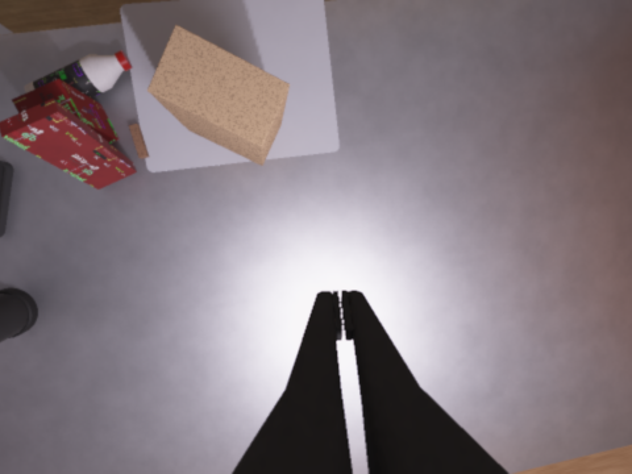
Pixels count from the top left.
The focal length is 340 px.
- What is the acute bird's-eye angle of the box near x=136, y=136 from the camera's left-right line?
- 75 deg
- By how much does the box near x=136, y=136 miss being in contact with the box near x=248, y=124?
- 8.2 centimetres
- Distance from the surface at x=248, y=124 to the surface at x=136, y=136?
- 30.0 centimetres
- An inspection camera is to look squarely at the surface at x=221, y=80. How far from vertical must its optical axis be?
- 0 deg
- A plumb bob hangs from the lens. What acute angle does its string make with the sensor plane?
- 80 deg
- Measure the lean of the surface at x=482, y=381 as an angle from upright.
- 90 deg
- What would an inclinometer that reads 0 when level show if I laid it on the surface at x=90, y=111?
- 90 deg
